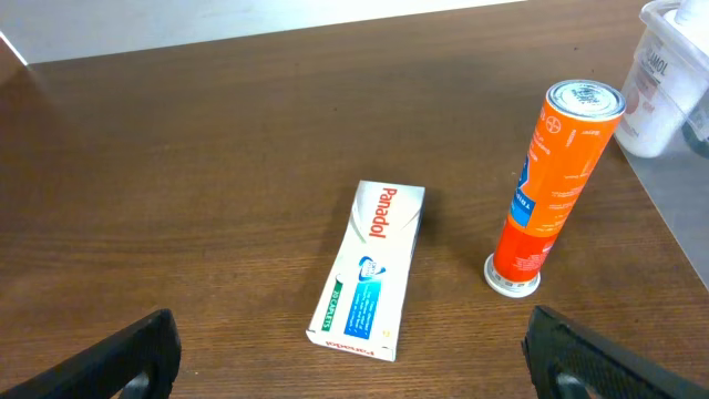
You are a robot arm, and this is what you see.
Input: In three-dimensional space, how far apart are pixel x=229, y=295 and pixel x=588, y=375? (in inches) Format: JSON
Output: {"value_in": 9.1}
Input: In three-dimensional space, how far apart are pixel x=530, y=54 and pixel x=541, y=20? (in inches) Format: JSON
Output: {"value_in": 4.0}
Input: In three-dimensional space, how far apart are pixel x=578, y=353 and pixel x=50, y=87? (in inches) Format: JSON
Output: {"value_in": 27.7}
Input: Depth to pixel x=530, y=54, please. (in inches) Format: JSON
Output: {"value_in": 17.0}
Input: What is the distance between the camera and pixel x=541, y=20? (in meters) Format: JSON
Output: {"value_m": 0.488}
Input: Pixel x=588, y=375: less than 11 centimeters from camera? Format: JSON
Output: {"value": true}
